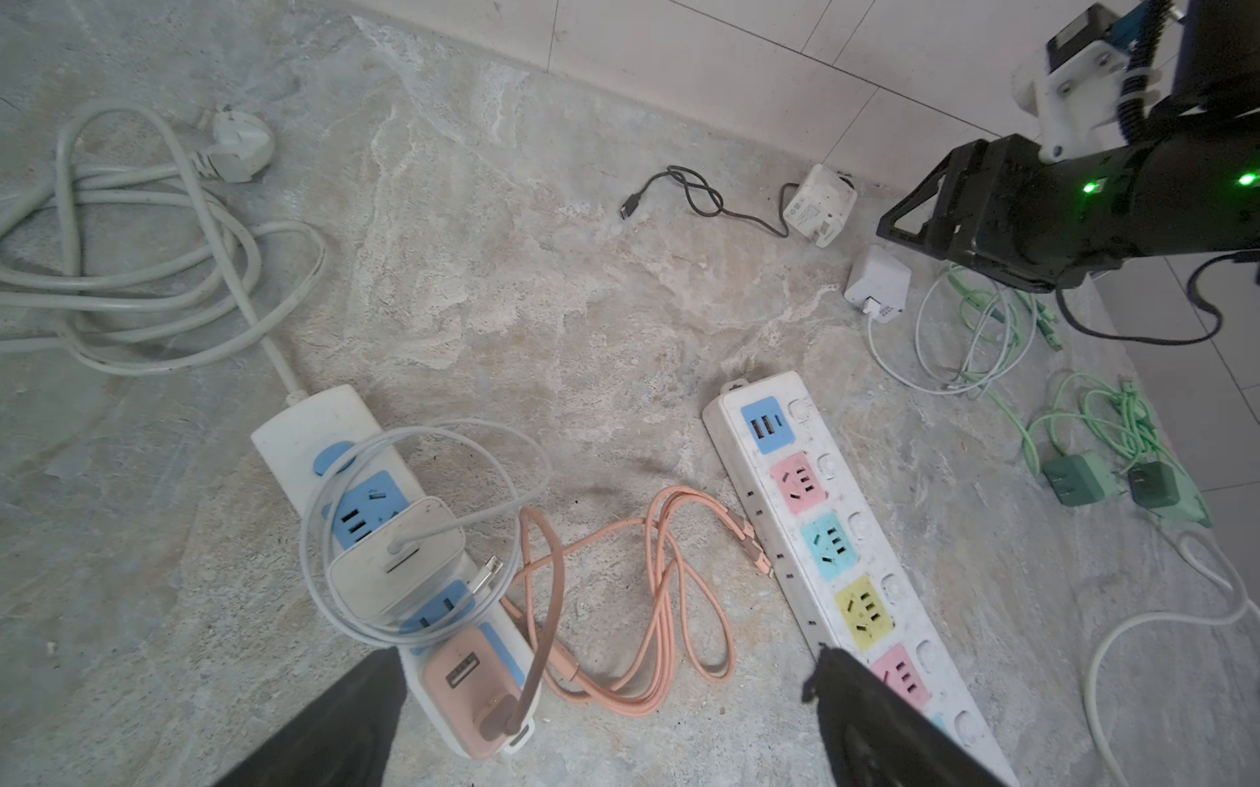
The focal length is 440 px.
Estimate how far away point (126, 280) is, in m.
0.253
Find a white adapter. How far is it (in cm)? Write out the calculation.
Pixel: (820, 206)
Endpoints: (802, 233), (841, 177)
Apparent size = √((841 − 802)² + (233 − 177)²) = 68 px
Real size ≈ 6.6 cm
Distance = focal length × real size / apparent size = 440 × 6.6 / 68 = 42.7 cm
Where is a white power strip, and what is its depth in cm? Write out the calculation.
Pixel: (855, 605)
Endpoints: (798, 624), (901, 568)
Apparent size = √((901 − 798)² + (624 − 568)²) = 117 px
Real size ≈ 8.3 cm
Distance = focal length × real size / apparent size = 440 × 8.3 / 117 = 31.2 cm
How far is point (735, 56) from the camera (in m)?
0.438
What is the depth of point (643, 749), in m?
0.247
